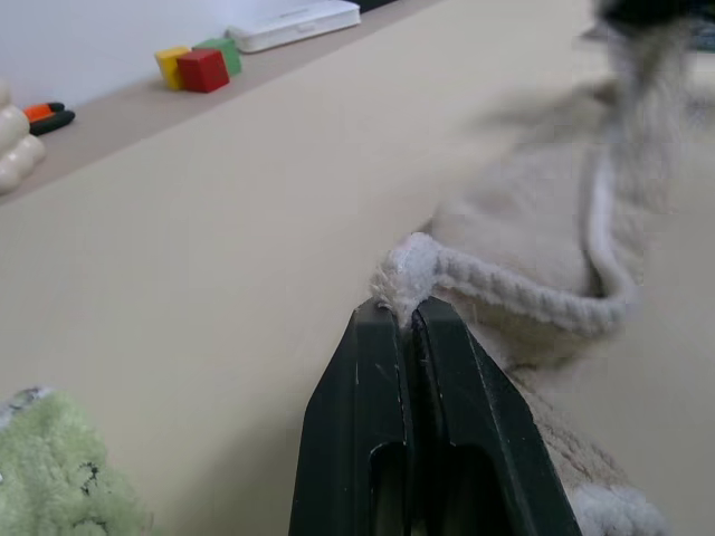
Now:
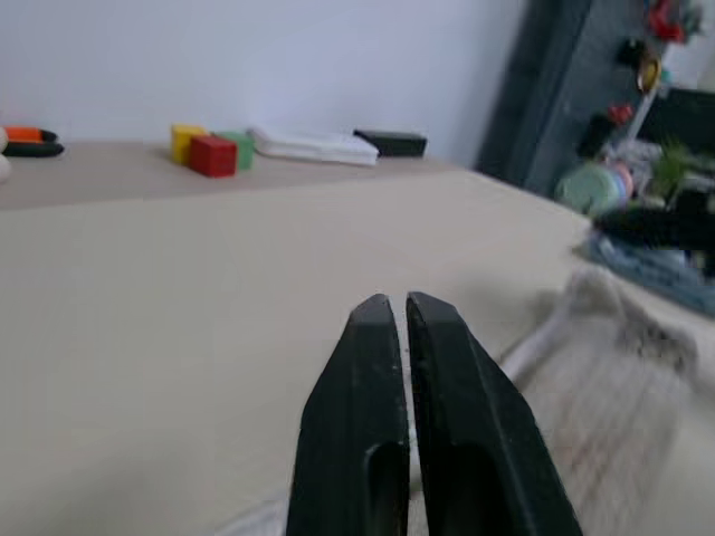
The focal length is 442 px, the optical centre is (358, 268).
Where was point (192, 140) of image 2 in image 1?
[178, 61]
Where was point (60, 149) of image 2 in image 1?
[72, 114]
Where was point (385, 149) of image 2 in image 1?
[367, 3]
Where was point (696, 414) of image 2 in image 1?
out of view
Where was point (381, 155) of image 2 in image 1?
[364, 10]
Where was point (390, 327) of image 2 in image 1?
on the gripper
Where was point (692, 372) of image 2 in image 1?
out of view
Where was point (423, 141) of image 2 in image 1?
out of view
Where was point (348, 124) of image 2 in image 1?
out of view
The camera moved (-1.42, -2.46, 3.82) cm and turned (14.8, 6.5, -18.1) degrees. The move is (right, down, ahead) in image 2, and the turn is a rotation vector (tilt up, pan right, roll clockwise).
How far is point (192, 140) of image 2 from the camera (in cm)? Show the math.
Same point in image 1: (178, 61)
Lens distortion: small
Corrected for the turn = (178, 61) rotated by (-14.8, -6.5, 18.1) degrees = (192, 131)
Disparity in y = 131 - 140 = -9 px, too small to triangulate
Estimated depth: about 51.9 cm
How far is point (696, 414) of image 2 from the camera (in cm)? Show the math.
Same point in image 1: out of view, so can't triangulate
Estimated depth: about 28.7 cm
